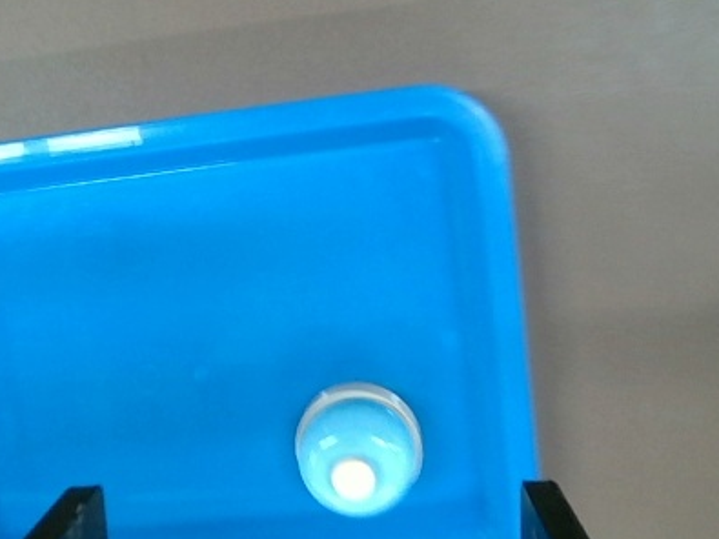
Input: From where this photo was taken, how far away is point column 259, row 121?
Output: The depth is 0.313 meters.
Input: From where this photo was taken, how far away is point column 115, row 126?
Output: The depth is 0.319 meters.
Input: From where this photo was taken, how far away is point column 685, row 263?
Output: The depth is 0.343 meters.
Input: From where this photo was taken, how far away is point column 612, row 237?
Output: The depth is 0.343 meters.
